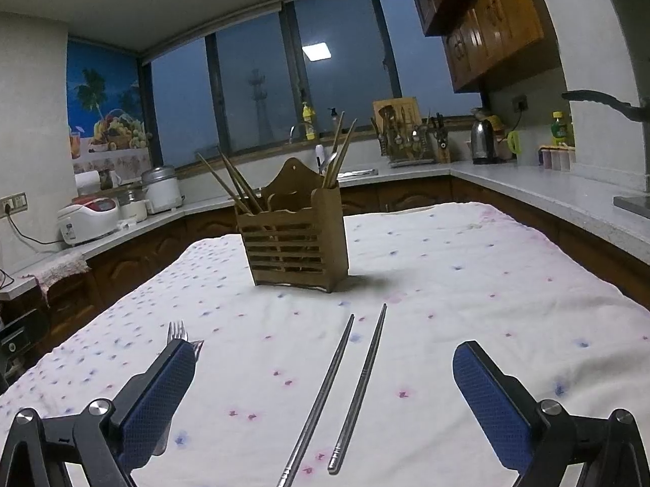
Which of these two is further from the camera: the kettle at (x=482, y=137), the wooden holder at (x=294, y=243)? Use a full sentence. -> Looking at the kettle at (x=482, y=137) and the wooden holder at (x=294, y=243), the one further back is the kettle.
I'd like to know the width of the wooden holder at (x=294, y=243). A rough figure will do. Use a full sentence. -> The wooden holder at (x=294, y=243) has a width of 158 mm.
